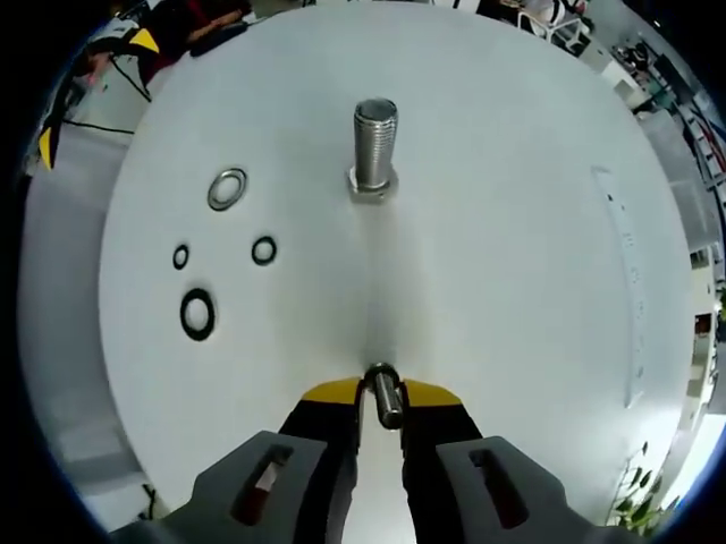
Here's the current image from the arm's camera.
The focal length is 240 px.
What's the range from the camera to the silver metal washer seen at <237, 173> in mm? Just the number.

147

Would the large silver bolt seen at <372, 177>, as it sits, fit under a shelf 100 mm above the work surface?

Yes.

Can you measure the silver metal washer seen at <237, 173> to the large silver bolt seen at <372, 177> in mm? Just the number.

104

